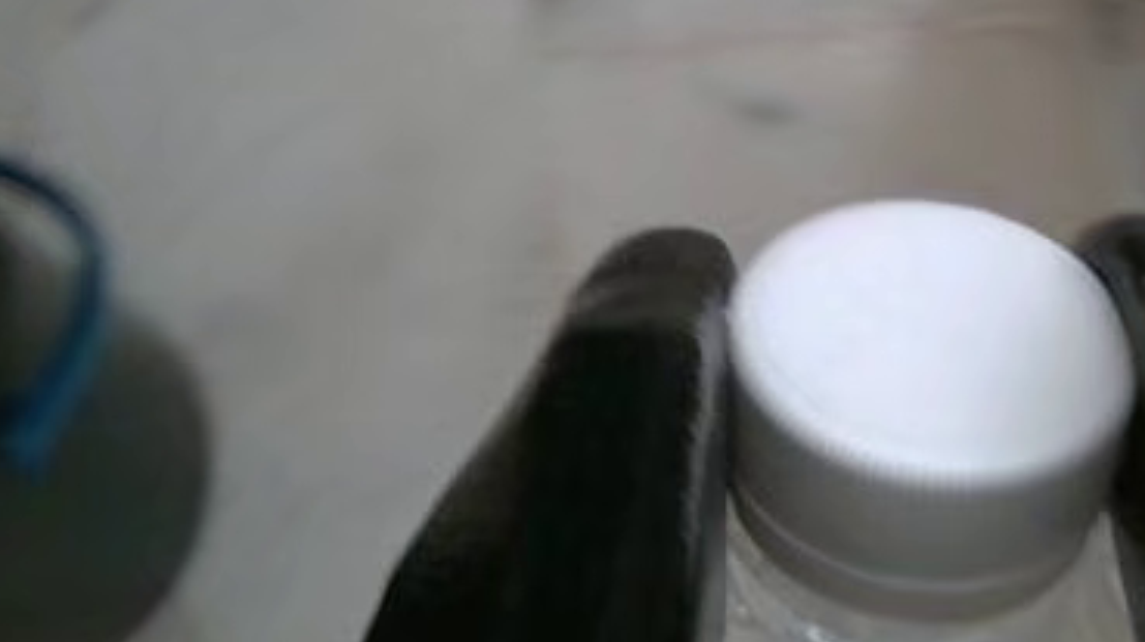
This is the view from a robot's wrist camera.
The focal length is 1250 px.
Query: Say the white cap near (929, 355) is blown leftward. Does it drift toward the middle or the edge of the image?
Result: the middle
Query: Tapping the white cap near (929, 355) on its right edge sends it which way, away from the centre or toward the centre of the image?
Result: toward the centre
